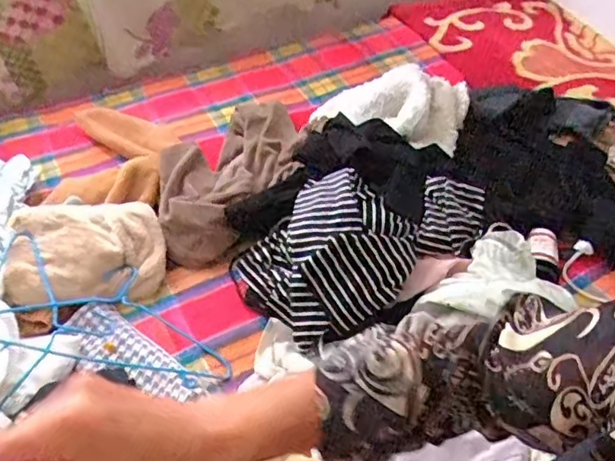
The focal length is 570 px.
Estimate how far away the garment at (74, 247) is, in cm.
113.4
